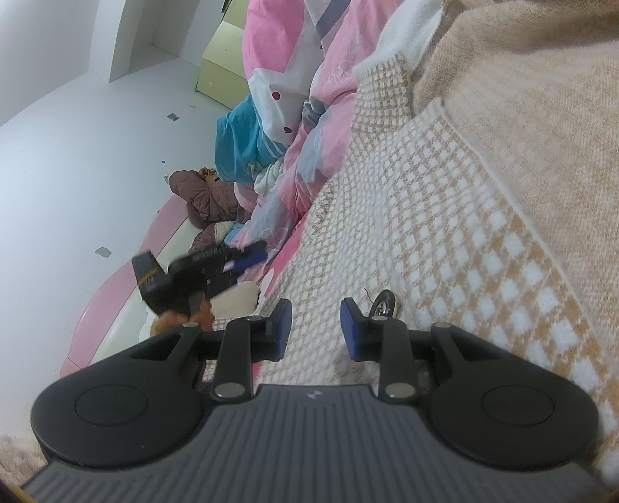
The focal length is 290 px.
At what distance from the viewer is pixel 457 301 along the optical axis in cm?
12.0

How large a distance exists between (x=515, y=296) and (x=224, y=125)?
890 mm

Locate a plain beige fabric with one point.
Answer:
[542,96]

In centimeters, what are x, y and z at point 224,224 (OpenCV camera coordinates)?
(-42.0, -10.0, 128.6)

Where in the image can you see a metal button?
[382, 304]

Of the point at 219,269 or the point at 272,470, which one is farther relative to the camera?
the point at 219,269

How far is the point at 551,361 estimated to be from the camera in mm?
63

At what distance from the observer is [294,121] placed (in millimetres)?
674

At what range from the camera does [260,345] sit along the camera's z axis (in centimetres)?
9.3

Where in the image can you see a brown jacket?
(201, 197)

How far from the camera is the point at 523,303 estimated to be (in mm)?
86

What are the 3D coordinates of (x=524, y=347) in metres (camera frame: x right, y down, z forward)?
(0.072, 0.035, 0.076)

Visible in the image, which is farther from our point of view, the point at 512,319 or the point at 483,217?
the point at 483,217

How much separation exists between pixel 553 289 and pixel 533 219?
0.035m

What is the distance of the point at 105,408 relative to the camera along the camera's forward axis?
43 millimetres

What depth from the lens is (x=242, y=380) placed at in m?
0.063

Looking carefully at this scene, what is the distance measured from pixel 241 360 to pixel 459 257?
0.115 metres

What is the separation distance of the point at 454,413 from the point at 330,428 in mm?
26

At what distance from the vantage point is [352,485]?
0.112 ft

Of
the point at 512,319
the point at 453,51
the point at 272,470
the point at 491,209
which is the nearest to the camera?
the point at 272,470
